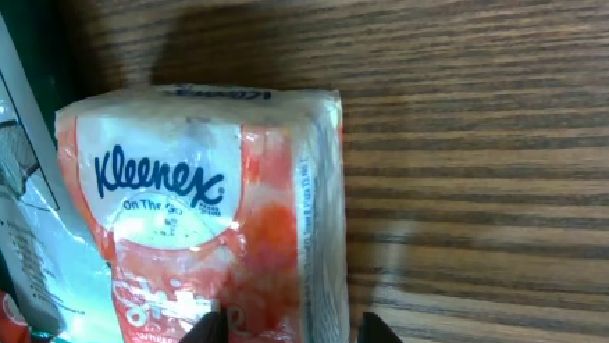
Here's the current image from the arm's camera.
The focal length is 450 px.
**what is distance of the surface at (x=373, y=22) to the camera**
Approximately 8.3 centimeters.

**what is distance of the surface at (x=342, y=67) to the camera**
Approximately 8.8 centimeters.

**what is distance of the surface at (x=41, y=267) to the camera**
Approximately 13.6 centimeters.

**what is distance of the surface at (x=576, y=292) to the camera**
Approximately 8.9 centimeters.

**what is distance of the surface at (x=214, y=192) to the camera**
Approximately 7.6 centimeters.

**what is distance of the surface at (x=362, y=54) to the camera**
Approximately 8.6 centimeters.

